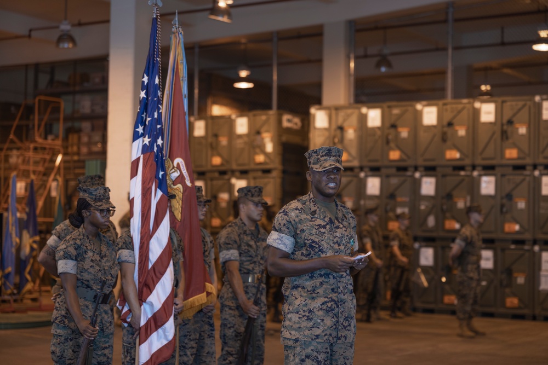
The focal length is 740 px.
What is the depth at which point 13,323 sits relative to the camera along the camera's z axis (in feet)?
37.4

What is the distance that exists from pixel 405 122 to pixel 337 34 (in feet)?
8.27

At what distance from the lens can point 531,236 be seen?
1295cm

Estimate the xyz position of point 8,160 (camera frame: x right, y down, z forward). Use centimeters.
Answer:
(-707, -58, 1975)

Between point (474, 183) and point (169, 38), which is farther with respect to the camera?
point (169, 38)

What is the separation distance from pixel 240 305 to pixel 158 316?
4.59 feet

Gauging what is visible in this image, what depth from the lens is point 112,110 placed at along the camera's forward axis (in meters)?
12.8

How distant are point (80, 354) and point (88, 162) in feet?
25.3

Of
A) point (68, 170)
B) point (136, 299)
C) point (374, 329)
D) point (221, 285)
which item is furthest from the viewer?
point (68, 170)

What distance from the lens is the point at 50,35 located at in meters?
18.1

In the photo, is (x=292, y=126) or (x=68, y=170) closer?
(x=292, y=126)

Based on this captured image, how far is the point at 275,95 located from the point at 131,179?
33.1ft

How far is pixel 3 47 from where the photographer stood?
770 inches

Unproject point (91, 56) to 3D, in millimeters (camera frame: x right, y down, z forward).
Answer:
(-4413, -3057, 17922)

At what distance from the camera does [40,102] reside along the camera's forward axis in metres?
19.6

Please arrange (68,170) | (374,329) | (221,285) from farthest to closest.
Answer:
1. (68,170)
2. (221,285)
3. (374,329)

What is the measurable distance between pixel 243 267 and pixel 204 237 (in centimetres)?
46

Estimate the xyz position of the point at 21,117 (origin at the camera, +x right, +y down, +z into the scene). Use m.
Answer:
(-6.82, -1.76, 20.05)

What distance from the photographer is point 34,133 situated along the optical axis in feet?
62.4

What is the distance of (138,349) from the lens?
541cm

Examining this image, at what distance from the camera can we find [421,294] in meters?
13.7

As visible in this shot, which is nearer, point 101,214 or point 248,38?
point 101,214

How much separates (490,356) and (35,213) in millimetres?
8463
